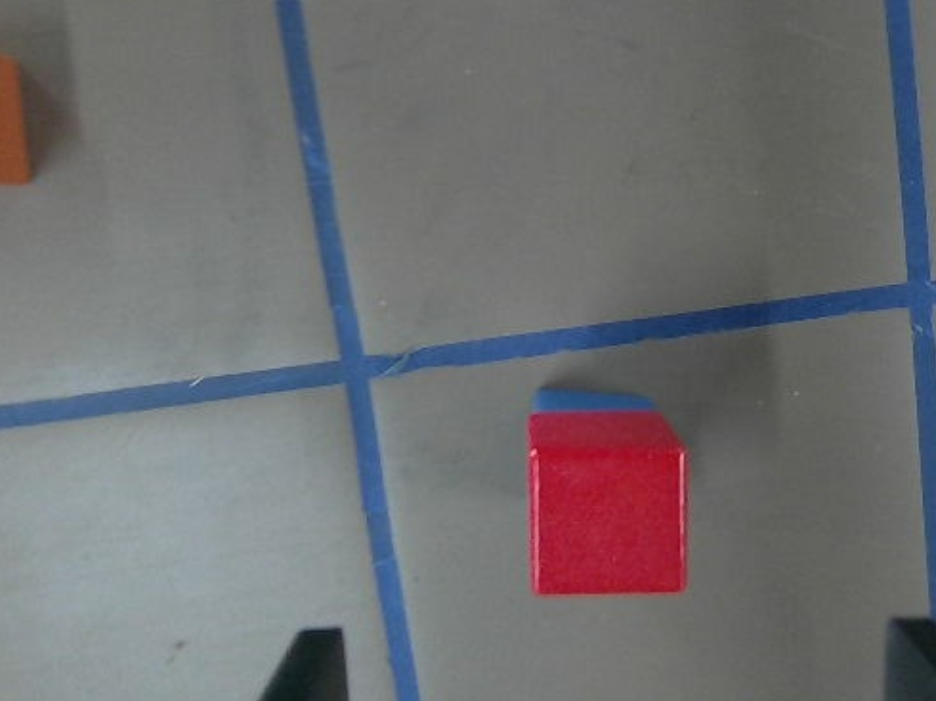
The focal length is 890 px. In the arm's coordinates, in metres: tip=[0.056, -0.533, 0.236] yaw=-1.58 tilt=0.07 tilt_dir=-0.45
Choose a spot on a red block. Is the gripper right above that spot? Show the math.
Red block: at (606, 470)
Where the gripper would land: (573, 490)
Gap right in the image: about 0.011 m
Gap up in the image: about 0.006 m
Image right, in the arm's axes = (cos(yaw), sin(yaw)) = (cos(-1.58), sin(-1.58)) = (-0.009, -1.000)
Image up, in the arm's axes = (-sin(yaw), cos(yaw)) = (1.000, -0.009)
Move = gap right * image right + gap up * image up = 0.011 * (-0.009, -1.000) + 0.006 * (1.000, -0.009) = (0.006, -0.011) m
Goal = tip + move = (0.056, -0.533) + (0.006, -0.011) = (0.062, -0.544) m
Distance to move = sqrt(0.006^2 + (-0.011)^2) = 0.013 m
Lined up (within 0.02 m)? 0.013 < 0.02, so yes
